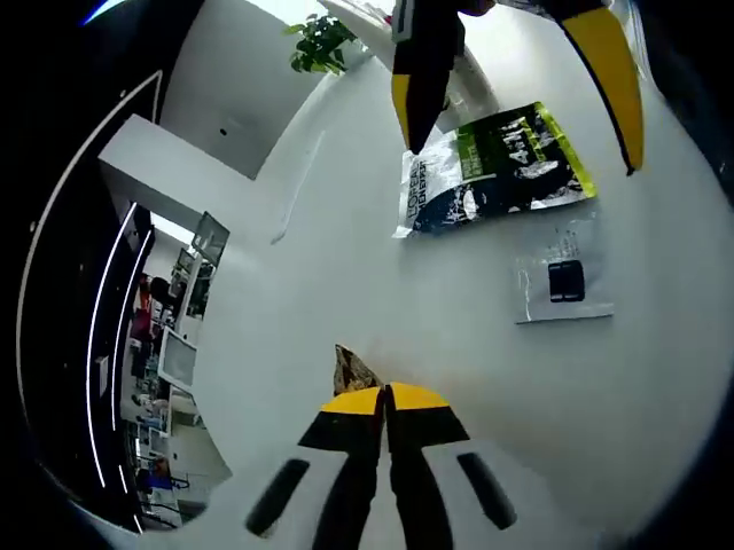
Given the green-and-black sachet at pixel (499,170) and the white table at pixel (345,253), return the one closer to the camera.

The nearer one is the green-and-black sachet.

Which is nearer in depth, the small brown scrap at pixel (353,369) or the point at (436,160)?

The small brown scrap at pixel (353,369), it seems.

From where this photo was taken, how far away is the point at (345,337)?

20.2 cm from the camera.

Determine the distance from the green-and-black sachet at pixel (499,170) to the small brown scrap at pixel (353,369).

They're about 17.5 cm apart.

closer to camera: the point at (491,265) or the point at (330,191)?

The point at (491,265).

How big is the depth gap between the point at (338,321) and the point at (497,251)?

The point at (338,321) sits 7.7 cm further back.

